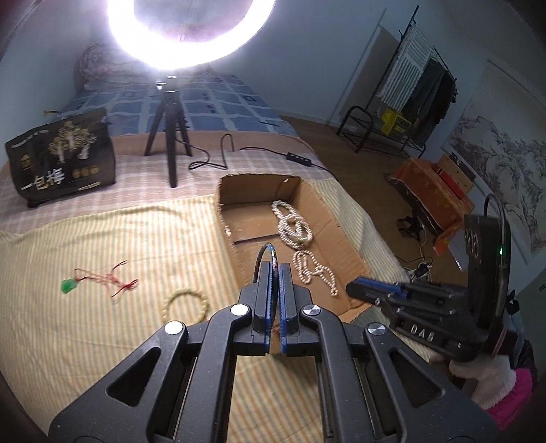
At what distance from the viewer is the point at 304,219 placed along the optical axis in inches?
15.42

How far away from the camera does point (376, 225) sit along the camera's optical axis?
1098mm

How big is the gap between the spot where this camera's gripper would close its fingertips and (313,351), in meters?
0.07

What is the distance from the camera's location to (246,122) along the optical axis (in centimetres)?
68.3

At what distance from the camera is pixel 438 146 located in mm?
2276

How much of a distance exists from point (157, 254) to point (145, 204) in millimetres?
91

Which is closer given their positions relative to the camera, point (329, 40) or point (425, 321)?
point (425, 321)

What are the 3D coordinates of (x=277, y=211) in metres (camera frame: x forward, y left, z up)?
(0.371, -0.007, 0.006)

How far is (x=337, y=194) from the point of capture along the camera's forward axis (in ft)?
1.63

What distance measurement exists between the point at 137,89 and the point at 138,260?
2.892 feet

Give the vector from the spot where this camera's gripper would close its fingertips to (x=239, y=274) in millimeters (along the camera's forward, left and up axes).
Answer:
(110, 40, -36)

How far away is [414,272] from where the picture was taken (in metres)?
0.85

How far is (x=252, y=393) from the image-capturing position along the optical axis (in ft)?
0.58

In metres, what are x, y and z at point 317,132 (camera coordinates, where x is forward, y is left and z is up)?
(1.803, -0.404, 0.755)

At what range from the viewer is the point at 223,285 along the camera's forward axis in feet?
0.87

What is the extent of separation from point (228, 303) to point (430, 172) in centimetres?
178.5

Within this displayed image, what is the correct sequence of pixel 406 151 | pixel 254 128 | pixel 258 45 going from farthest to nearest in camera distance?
pixel 406 151 > pixel 258 45 > pixel 254 128

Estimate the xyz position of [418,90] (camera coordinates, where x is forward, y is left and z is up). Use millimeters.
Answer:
(1541, -1547, 1322)

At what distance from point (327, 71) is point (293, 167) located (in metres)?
1.68

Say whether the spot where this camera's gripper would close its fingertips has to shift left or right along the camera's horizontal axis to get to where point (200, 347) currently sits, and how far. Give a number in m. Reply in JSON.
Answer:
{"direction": "left", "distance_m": 0.025}

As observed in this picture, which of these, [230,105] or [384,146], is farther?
[384,146]

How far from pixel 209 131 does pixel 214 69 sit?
3.744 ft

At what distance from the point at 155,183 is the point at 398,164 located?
2.48 meters

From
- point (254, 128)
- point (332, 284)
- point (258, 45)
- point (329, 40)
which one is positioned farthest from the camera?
point (329, 40)

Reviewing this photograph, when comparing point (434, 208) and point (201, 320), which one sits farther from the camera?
point (434, 208)

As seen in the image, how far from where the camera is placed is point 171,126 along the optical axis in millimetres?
317

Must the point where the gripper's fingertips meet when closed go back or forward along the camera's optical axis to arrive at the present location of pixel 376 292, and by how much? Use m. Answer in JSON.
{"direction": "forward", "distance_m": 0.039}
